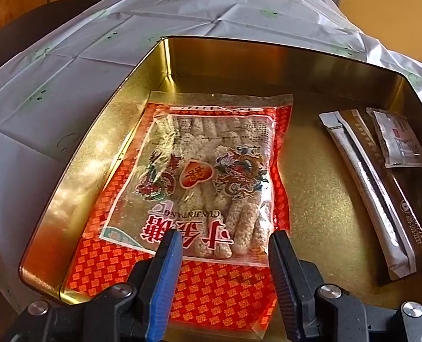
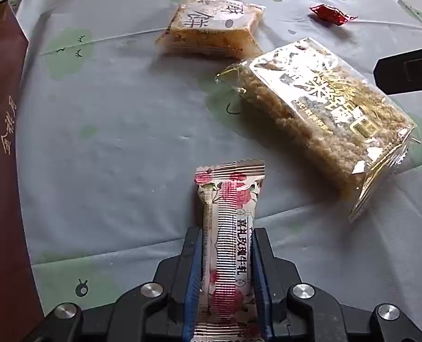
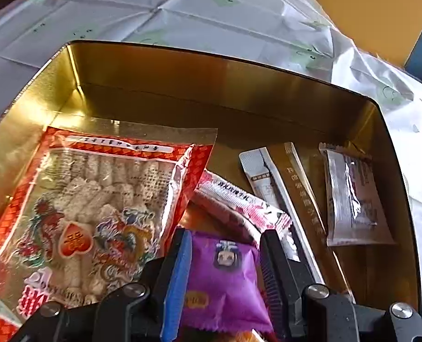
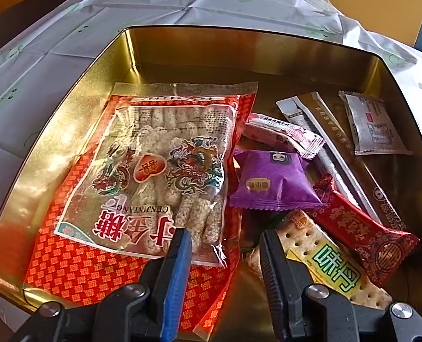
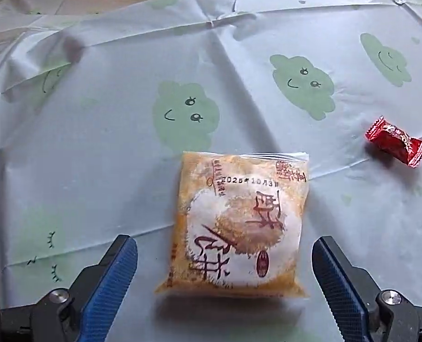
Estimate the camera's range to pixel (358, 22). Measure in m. Depth: 0.233 m.
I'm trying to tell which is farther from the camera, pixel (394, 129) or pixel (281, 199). Pixel (394, 129) sits farther back.
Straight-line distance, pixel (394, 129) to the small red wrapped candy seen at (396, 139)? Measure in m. Best guess: 0.010 m.
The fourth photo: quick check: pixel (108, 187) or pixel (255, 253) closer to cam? That's pixel (255, 253).
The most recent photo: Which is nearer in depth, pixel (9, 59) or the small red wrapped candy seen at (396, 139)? The small red wrapped candy seen at (396, 139) is closer to the camera.
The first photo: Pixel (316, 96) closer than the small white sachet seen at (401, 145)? No
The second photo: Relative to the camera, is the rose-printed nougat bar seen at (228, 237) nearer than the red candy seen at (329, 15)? Yes
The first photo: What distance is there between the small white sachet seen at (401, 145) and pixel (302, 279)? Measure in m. It's about 0.195 m.
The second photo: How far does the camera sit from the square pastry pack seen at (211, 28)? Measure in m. It's 0.174 m away.
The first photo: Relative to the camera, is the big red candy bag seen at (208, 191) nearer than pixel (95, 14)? Yes
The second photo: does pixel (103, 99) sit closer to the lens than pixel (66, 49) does Yes
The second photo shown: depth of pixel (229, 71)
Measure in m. Looks like 0.183 m.
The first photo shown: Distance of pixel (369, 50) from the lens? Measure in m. Around 0.352 m.
